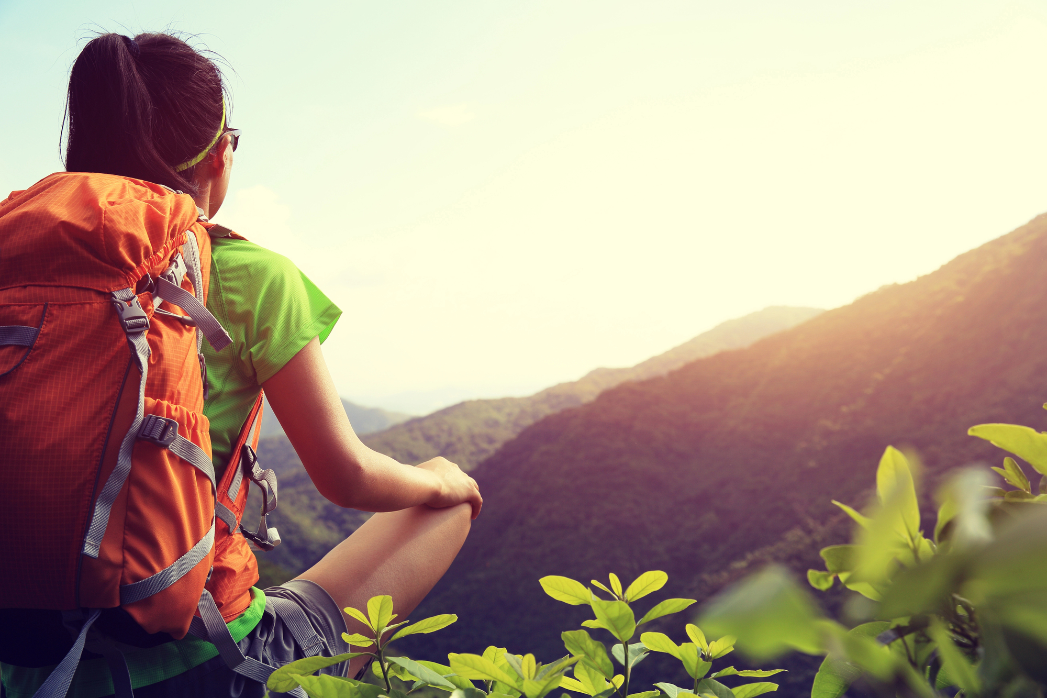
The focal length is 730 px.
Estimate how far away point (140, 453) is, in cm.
79.9
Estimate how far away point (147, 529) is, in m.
0.80
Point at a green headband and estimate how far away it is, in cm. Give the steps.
Location: (207, 148)
Edge pixels: (180, 171), (224, 100)
Span in pixels = sqrt((224 - 180)^2 + (171 - 100)^2) = 84 px
Real span ≈ 12.8 cm
Distance from the camera = focal length * real span / span in pixels = 730 * 12.8 / 84 = 111.2 cm
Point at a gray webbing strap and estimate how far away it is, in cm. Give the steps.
Location: (125, 443)
Edge pixels: (96, 556), (132, 288)
Span in pixels = sqrt((132 - 96)^2 + (556 - 288)^2) = 270 px
Real span ≈ 29.3 cm
Distance from the camera = focal length * real span / span in pixels = 730 * 29.3 / 270 = 79.2 cm
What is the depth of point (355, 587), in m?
1.04
